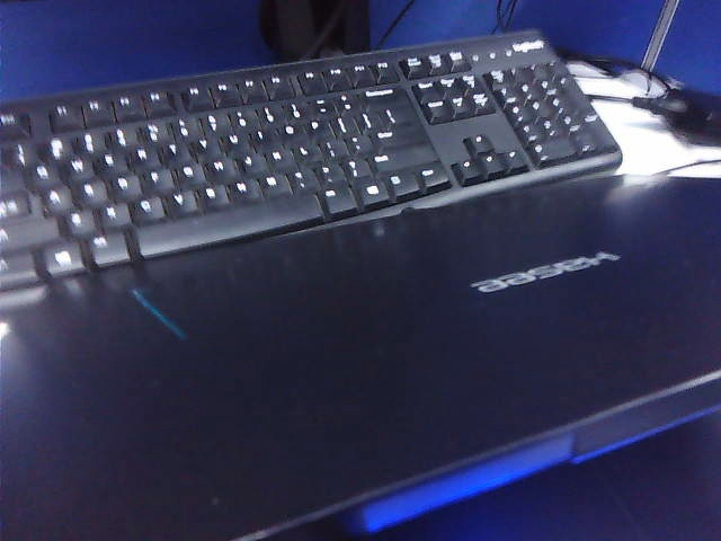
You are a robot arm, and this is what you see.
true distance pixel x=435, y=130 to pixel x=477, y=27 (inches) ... 10.2
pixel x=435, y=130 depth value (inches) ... 14.9
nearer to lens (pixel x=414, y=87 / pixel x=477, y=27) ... pixel x=414, y=87
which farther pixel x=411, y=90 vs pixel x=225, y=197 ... pixel x=411, y=90
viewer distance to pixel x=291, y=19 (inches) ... 15.1
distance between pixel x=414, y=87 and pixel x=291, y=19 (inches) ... 4.1
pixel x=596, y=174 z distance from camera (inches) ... 15.6
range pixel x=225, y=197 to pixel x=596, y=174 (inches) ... 10.9
